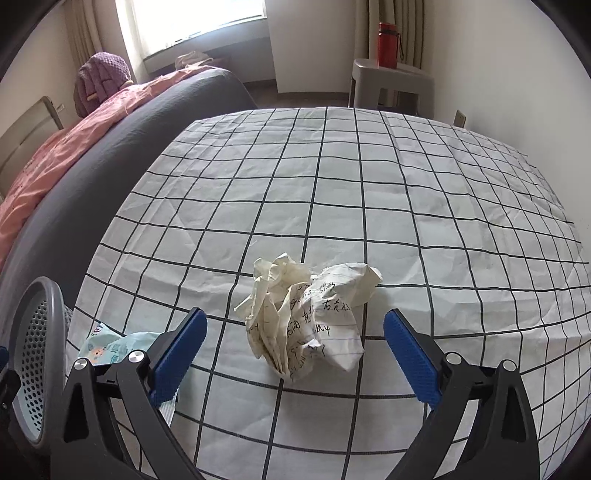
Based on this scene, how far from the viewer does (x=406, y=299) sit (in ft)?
0.449

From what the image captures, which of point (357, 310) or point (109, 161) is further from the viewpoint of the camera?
point (109, 161)

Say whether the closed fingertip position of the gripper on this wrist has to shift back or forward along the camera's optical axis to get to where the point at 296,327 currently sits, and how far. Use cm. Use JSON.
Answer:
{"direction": "back", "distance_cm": 2.4}

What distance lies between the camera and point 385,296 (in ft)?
0.462

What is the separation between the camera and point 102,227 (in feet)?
1.198

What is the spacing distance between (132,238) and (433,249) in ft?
0.947

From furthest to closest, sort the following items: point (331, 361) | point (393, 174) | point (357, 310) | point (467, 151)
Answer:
point (467, 151) > point (393, 174) > point (357, 310) > point (331, 361)

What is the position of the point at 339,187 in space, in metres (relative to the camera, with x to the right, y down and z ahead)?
(0.043, -0.058, 0.213)

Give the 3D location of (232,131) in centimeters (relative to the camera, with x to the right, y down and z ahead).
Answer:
(-9.9, -18.2, 31.4)

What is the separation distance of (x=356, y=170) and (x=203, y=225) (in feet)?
0.544

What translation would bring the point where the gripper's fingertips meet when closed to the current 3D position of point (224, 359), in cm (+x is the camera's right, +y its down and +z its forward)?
(-4.8, 3.8, 0.2)

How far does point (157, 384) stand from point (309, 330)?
0.071m

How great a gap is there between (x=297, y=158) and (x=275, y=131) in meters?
0.087

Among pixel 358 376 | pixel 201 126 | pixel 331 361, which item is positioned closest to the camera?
pixel 331 361

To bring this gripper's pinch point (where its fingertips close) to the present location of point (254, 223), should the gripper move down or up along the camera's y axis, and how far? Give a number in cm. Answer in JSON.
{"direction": "up", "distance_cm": 5.7}

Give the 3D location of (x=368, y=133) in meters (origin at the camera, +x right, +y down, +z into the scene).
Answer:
(0.101, -0.158, 0.275)

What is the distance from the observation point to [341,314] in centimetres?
10.8

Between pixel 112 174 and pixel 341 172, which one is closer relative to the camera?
pixel 341 172

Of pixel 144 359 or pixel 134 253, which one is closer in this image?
pixel 144 359

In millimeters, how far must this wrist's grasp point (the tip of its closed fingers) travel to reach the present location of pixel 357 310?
39

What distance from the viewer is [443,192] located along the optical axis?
0.200 meters

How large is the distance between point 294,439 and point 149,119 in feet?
2.334

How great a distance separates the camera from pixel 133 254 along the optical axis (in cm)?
18.4

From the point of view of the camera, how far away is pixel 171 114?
51.4 centimetres

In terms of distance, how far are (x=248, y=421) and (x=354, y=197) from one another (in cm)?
20.0

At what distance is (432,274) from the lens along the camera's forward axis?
0.148 meters

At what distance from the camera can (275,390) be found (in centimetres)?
11.8
